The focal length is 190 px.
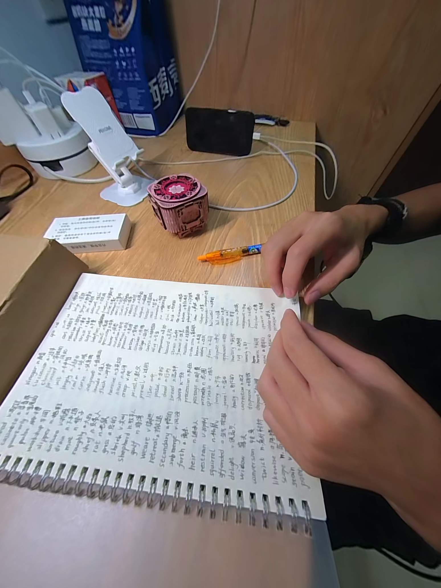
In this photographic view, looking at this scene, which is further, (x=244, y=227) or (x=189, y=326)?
(x=244, y=227)

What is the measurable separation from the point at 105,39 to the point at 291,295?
675mm

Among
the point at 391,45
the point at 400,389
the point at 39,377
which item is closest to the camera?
the point at 400,389

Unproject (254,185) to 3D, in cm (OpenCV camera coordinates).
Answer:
(6.4, -20.4, 35.0)

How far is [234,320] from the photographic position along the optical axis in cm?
19.6

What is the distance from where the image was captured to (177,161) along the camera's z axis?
15.83 inches

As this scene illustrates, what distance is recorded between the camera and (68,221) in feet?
0.883

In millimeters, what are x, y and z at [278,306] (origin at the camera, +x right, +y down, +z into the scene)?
(62, 13, 199)

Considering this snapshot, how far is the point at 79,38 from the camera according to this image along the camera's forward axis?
413mm

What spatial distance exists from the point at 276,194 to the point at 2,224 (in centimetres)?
46.5

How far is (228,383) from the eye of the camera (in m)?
0.163

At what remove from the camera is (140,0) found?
0.378 metres

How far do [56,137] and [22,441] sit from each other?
18.59 inches

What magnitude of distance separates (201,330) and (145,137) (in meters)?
0.557

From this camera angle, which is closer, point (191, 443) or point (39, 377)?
point (191, 443)

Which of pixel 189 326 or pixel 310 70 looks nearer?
pixel 189 326

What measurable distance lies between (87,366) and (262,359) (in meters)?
0.162

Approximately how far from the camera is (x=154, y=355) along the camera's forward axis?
17.7cm

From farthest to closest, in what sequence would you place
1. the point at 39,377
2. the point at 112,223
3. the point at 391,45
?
1. the point at 391,45
2. the point at 112,223
3. the point at 39,377

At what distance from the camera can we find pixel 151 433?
0.480ft

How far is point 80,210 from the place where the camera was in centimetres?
32.1

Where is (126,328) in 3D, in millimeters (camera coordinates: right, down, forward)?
(-97, 36, 193)

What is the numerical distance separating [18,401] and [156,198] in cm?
24.0
